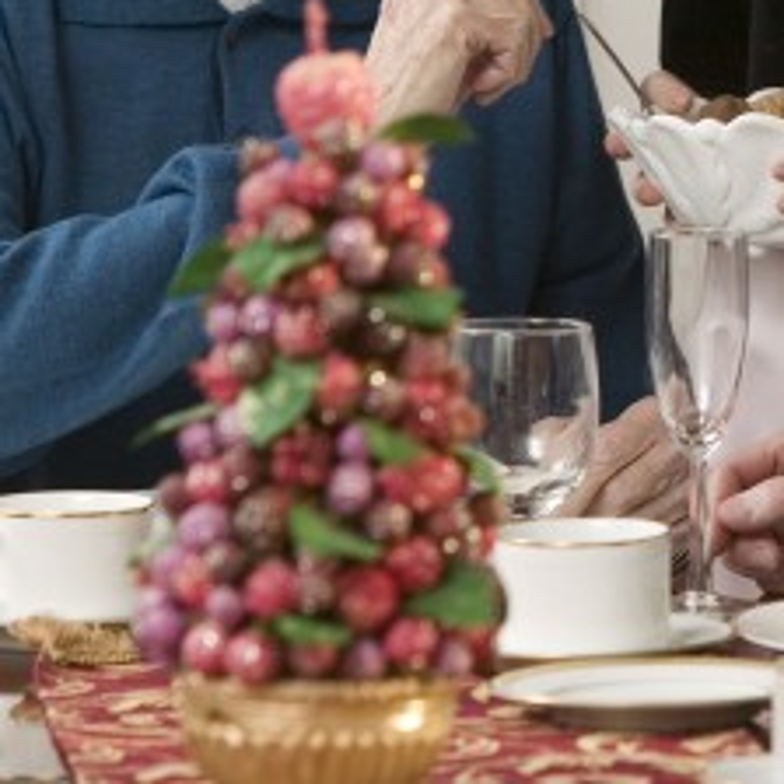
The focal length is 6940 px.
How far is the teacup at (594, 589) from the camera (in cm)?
356.5
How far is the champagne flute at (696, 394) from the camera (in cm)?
364.5
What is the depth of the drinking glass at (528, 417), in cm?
365.0
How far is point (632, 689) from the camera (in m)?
3.442
